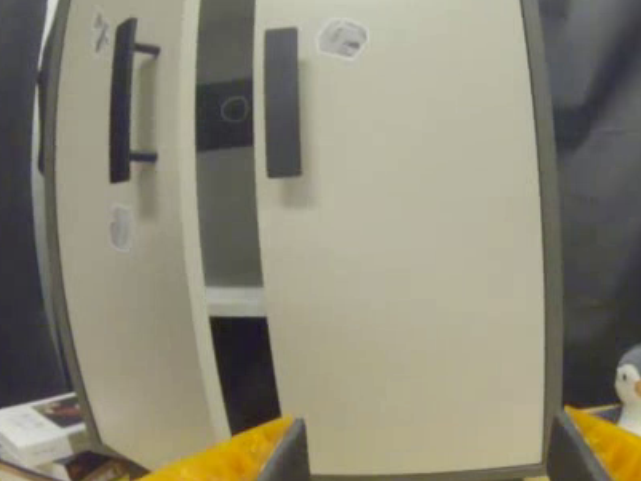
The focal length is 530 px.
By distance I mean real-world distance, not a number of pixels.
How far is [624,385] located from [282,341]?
0.439m

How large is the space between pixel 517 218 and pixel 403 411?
0.232 metres

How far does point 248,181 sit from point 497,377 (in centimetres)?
51.4

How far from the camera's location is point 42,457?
581 mm

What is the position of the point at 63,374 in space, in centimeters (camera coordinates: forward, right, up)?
(108.6, -63.3, -36.3)

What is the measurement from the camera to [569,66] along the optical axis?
0.866 metres

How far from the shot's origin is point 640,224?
0.865 m

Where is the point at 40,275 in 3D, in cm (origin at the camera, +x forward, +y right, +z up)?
(106.4, -65.7, -9.6)

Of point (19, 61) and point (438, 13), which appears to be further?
point (19, 61)

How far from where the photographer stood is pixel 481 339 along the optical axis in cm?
44.0

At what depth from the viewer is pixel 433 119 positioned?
1.400ft

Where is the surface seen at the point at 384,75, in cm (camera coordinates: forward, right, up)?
(43.0, 5.3, 16.6)

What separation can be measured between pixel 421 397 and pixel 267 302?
174mm

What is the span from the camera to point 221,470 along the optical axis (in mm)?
118

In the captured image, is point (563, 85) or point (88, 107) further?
point (563, 85)

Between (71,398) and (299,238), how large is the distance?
0.597 m

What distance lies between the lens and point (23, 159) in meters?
1.018

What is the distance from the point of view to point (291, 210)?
0.455 meters

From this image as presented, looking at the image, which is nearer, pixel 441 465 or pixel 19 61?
pixel 441 465

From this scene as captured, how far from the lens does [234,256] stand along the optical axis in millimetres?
811

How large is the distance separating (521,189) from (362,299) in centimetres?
18.2
